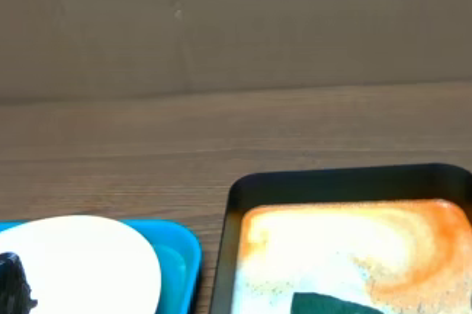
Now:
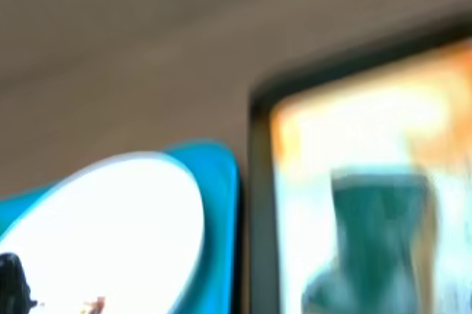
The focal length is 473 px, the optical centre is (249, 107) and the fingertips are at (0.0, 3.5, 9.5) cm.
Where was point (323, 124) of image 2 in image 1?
[292, 235]
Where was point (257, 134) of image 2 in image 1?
[229, 228]
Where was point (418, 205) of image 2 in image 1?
out of view
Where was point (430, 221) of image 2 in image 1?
out of view
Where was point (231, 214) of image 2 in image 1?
[187, 300]
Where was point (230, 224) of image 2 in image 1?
[184, 310]
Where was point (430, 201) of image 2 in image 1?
out of view
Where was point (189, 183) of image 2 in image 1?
[151, 258]
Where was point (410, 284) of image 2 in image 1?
out of view
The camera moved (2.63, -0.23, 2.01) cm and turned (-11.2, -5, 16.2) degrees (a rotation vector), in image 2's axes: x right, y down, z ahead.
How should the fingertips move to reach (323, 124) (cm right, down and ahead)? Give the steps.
In image 1: (292, 235)
Lens distortion: small
Without the rotation = (292, 235) rotated by (11.2, 5, -16.2) degrees = (353, 119)
Shift in x = 353 − 323 = 30 px
Pixels from centre = 353 − 249 = 104 px
Depth = (focal length × move right − pixels from centre × move ahead) ÷ shift = (473 × 2.63 − 104 × 2.01) ÷ 30 = (1243.99 − 209.04) ÷ 30 = 1034.95 ÷ 30 = 34.5 cm
Right of the camera = (x − centre x) × depth ÷ focal length = (323 − 249) × 34.5 ÷ 473 = 5.4 cm
Down from the camera = (y − centre y) × depth ÷ focal length = (124 − 107) × 34.5 ÷ 473 = 1.2 cm
From the fingertips = (right, down, depth) − fingertips = (5.4, 1.2, 34.5) − (0.0, 3.5, 9.5) = (5.4, -2.3, 25.0) cm
Between the fingers? no
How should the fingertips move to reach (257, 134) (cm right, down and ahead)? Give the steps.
In image 1: (229, 228)
Lens distortion: small
Without the rotation = (229, 228) rotated by (11.2, 5, -16.2) degrees = (291, 129)
Shift in x = 291 − 257 = 34 px
Pixels from centre = 291 − 249 = 42 px
Depth = (focal length × move right − pixels from centre × move ahead) ÷ shift = (473 × 2.63 − 42 × 2.01) ÷ 34 = (1243.99 − 84.42) ÷ 34 = 1159.57 ÷ 34 = 34.1 cm
Right of the camera = (x − centre x) × depth ÷ focal length = (257 − 249) × 34.1 ÷ 473 = 0.6 cm
Down from the camera = (y − centre y) × depth ÷ focal length = (134 − 107) × 34.1 ÷ 473 = 1.9 cm
From the fingertips = (right, down, depth) − fingertips = (0.6, 1.9, 34.1) − (0.0, 3.5, 9.5) = (0.6, -1.6, 24.6) cm
Between the fingers? no
